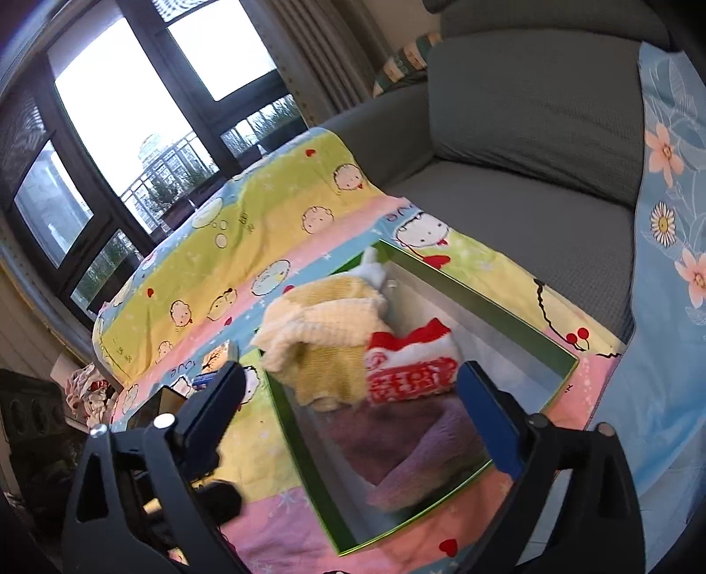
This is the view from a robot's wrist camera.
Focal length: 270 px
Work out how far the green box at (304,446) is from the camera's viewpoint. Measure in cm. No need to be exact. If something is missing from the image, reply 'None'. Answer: 20
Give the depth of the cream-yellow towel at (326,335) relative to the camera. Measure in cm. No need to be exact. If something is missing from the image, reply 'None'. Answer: 21
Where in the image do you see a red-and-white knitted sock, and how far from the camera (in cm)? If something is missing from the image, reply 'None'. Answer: (410,366), 17 cm
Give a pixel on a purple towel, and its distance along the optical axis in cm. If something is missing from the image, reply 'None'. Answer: (406,446), 16 cm
